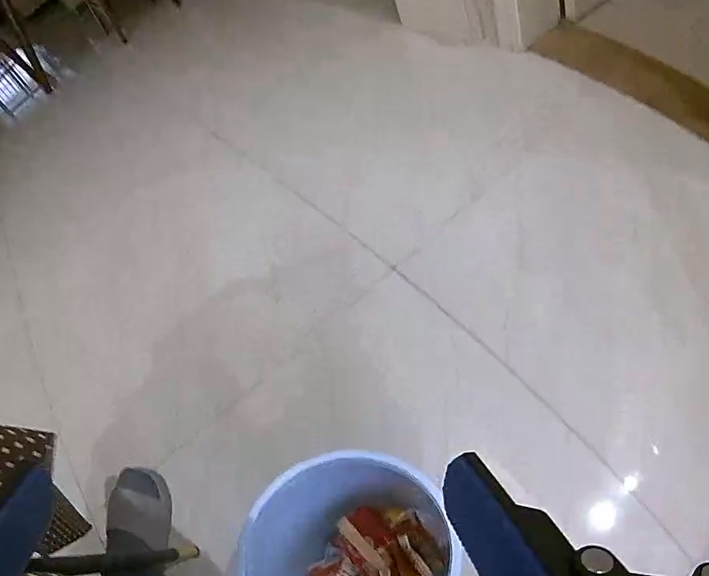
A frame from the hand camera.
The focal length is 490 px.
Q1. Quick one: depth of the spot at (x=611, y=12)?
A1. 131.0 cm

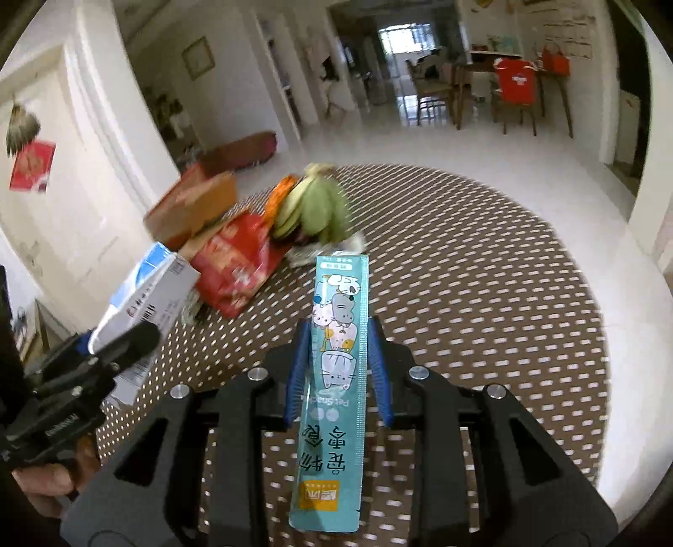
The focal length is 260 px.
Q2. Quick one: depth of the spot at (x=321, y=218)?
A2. 23.2 cm

